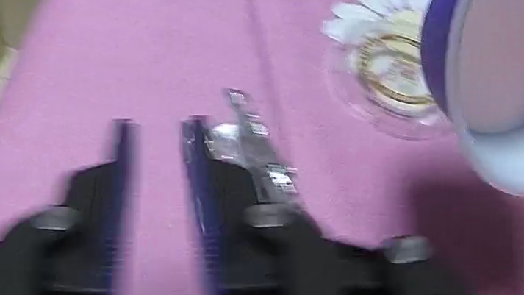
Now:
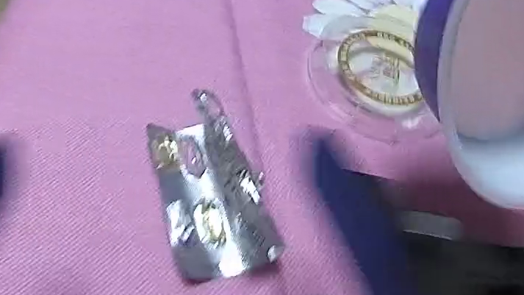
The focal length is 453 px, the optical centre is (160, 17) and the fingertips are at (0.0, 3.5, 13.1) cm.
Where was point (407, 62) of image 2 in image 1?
[420, 63]
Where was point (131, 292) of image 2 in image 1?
[171, 278]
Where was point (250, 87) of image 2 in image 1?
[277, 88]
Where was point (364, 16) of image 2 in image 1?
[381, 21]
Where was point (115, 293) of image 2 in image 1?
[156, 279]
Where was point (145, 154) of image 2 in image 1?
[176, 154]
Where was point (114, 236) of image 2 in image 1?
[150, 228]
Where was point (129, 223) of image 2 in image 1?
[164, 216]
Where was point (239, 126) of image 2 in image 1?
[267, 124]
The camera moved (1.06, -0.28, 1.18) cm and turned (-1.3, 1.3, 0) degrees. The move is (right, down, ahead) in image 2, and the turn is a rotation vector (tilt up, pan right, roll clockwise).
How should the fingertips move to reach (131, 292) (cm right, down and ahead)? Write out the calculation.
Match in image 1: (171, 278)
Lens distortion: too large to triangulate
Depth by eye: about 14.6 cm
Right of the camera: about -1.1 cm
Down from the camera: about 10.2 cm
Offset = (right, down, depth) - fingertips = (-1.1, 10.2, 14.6) - (0.0, 3.5, 13.1) = (-1.1, 6.7, 1.5) cm
Would closing now pinch that exact spot? no
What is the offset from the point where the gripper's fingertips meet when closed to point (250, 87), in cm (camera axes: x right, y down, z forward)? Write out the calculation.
Match in image 1: (277, 88)
Lens distortion: small
Corrected for the turn = (277, 88) rotated by (1.3, -1.3, 0) degrees = (266, 77)
Disparity in x = 266 - 250 = 16 px
Pixels from centre = 266 - 160 = 106 px
Depth = (focal length * move right - pixels from centre * move ahead) / disparity = (453 * 1.06 - 106 * 1.18) / 16 = (480.18 - 125.08) / 16 = 355.1 / 16 = 22.2 cm
Right of the camera = (x - centre x) * depth / focal length = (250 - 160) * 22.2 / 453 = 4.4 cm
Down from the camera = (y - centre y) * depth / focal length = (87 - 17) * 22.2 / 453 = 3.4 cm
Offset = (right, down, depth) - fingertips = (4.4, 3.4, 22.2) - (0.0, 3.5, 13.1) = (4.4, -0.1, 9.1) cm
Would closing now pinch that exact spot? no
